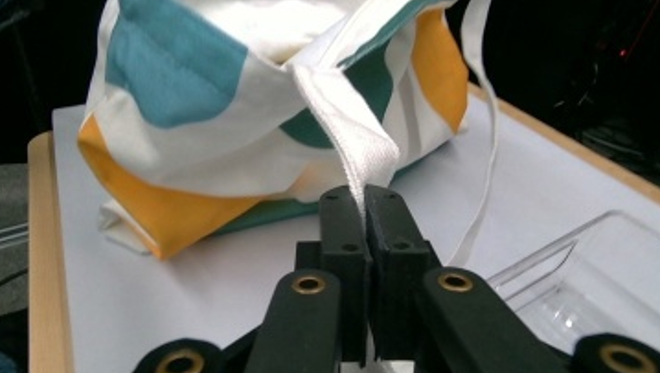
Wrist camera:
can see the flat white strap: True
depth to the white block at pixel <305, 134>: No white block in this image
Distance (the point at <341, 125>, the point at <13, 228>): 146.4 cm
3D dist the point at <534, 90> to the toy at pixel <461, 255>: Toy not found
